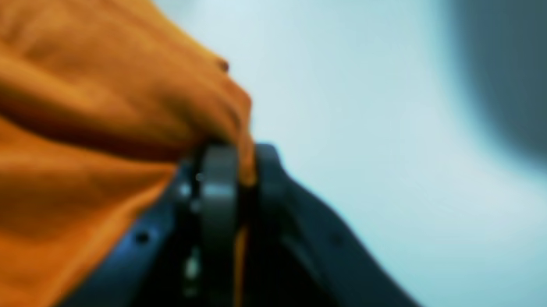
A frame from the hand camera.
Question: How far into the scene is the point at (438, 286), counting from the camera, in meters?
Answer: about 0.104 meters

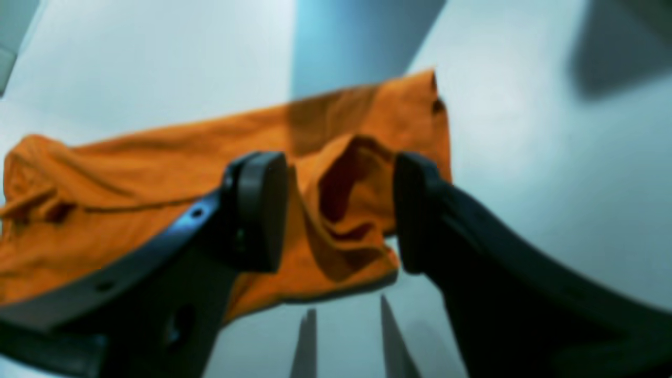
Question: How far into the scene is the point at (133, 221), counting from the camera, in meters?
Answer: about 0.275 meters

